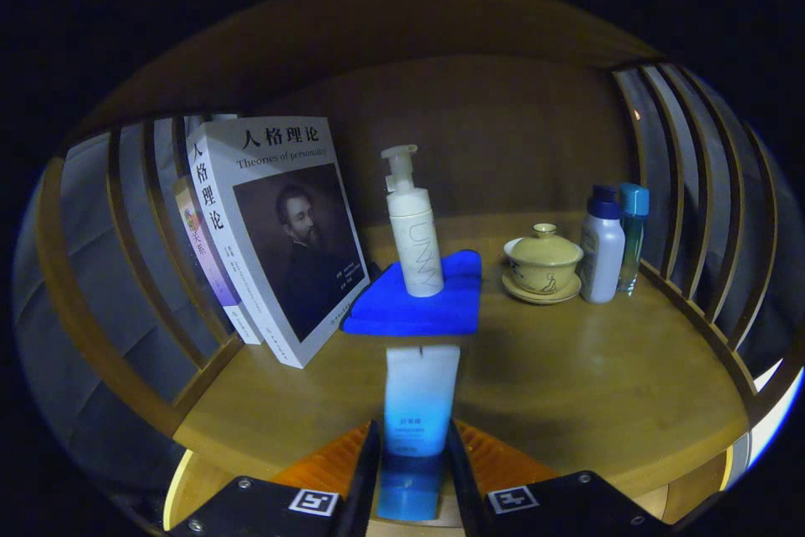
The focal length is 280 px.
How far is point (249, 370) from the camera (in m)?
0.253
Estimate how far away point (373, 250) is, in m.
0.388
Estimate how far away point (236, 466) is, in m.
0.149
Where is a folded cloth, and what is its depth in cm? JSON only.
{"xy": [443, 312], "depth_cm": 25.7}
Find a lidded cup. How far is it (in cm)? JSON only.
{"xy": [544, 260], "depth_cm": 23.1}
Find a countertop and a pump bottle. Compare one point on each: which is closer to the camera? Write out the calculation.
Countertop: at (578, 392), depth ≈ 16.8 cm
Pump bottle: at (415, 232), depth ≈ 25.5 cm
Depths: 16.8 < 25.5
Answer: countertop
